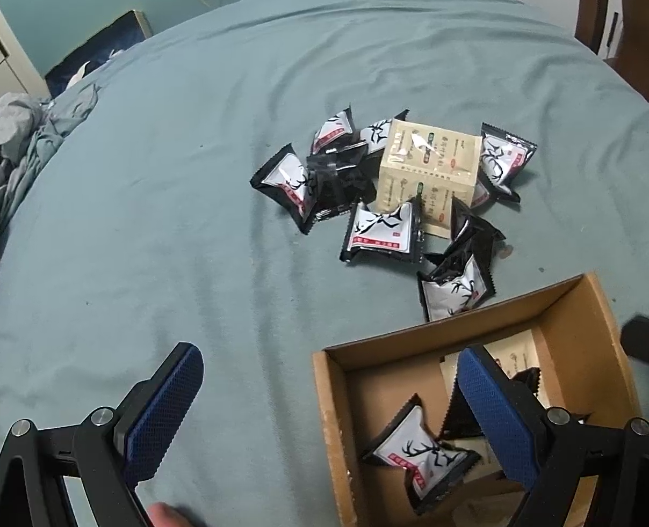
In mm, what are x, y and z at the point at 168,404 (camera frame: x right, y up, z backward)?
(-45, -41, -83)

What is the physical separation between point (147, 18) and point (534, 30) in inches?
68.97

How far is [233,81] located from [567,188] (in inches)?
18.69

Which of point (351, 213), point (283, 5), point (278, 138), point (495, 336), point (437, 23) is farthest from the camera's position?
point (283, 5)

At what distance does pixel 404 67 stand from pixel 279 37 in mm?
268

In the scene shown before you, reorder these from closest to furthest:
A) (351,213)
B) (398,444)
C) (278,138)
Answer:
(398,444) → (351,213) → (278,138)

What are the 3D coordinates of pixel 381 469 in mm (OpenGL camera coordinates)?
(37, -137, -188)

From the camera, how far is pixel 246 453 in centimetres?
20.5

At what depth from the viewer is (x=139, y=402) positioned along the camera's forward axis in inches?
2.90

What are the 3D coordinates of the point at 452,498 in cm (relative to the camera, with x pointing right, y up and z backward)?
(8.4, -15.8, -16.8)

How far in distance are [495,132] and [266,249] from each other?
24.0 centimetres

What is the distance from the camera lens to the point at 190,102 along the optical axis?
0.447 m

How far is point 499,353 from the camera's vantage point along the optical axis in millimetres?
209

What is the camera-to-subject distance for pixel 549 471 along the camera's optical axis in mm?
48

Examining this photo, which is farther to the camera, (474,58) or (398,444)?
(474,58)

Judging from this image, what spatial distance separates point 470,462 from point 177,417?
17.2 centimetres

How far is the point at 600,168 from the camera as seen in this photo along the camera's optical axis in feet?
0.838

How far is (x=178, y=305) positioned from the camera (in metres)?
0.274

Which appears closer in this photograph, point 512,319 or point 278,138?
point 512,319

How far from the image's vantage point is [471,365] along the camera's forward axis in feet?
0.322

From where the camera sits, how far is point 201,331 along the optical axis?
257 millimetres

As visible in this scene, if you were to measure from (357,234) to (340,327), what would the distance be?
7.2 centimetres

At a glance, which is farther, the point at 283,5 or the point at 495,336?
the point at 283,5
